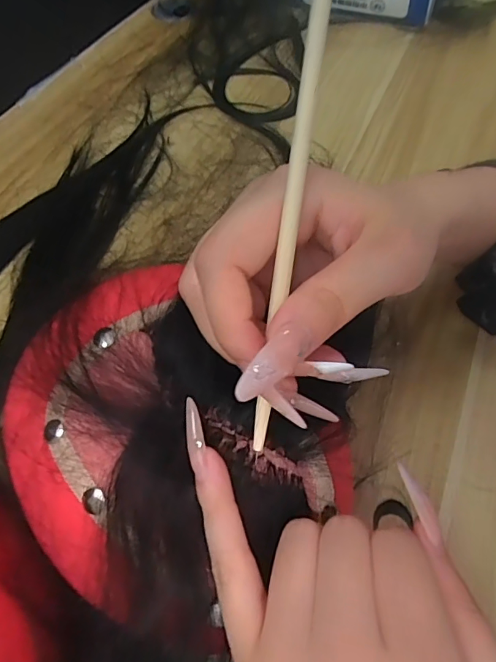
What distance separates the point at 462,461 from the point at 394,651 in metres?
0.175

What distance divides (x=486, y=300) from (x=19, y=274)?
0.325 meters

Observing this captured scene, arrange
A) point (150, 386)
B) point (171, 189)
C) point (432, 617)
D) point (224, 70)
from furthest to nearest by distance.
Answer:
point (224, 70) → point (171, 189) → point (150, 386) → point (432, 617)

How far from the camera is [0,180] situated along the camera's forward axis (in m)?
0.428

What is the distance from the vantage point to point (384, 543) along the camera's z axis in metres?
0.160

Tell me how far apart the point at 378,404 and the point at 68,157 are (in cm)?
35.0

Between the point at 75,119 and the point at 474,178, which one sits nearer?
the point at 474,178

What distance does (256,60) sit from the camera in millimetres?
507

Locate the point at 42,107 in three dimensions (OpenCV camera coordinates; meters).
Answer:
(-0.220, -0.240, 0.480)

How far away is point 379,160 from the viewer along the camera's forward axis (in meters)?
0.425

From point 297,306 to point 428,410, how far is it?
0.190 m

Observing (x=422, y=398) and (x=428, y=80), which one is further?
(x=428, y=80)

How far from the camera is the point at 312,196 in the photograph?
0.151 metres

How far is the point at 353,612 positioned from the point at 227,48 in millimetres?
567

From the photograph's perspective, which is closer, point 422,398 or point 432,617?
point 432,617

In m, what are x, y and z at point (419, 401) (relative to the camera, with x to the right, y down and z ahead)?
(0.111, 0.045, 0.302)

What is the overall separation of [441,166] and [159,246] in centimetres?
29.9

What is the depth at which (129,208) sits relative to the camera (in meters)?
0.400

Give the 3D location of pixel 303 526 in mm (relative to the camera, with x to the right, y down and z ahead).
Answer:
(20, 69, 171)

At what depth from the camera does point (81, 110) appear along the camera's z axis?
0.473m

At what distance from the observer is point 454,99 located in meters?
0.472

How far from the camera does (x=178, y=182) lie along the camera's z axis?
411mm

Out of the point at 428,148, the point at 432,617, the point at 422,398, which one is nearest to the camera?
the point at 432,617
